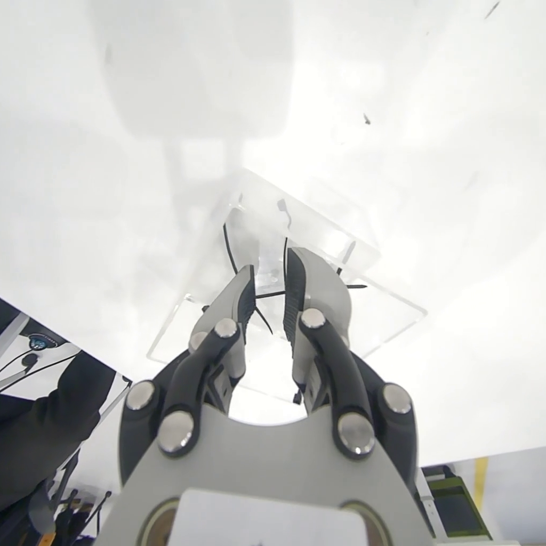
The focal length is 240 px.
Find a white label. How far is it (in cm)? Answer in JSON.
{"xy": [214, 527], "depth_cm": 4.3}
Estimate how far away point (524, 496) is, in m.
2.458
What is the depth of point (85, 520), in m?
2.649
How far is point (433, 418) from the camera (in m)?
0.244
